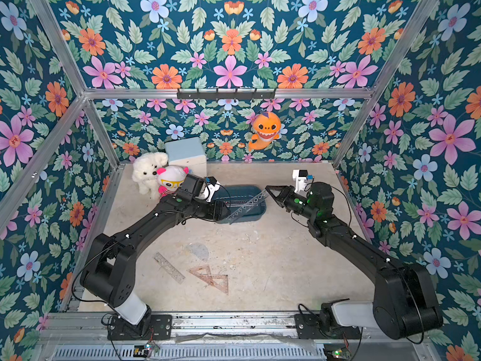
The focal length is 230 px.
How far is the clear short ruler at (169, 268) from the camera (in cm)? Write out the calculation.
Edges: (155, 254), (183, 281)
Physical size ≈ 15.0 cm
Size in pixels = √((183 − 155)² + (281 − 254)²) = 39 px
Depth = focal length × physical size / size in pixels = 230 × 15.0 / 39 = 88.5 cm
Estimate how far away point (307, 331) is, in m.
0.74
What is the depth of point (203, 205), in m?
0.75
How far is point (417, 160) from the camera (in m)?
0.78
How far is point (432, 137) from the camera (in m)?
0.72
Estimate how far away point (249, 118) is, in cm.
106.5
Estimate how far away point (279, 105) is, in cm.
102.0
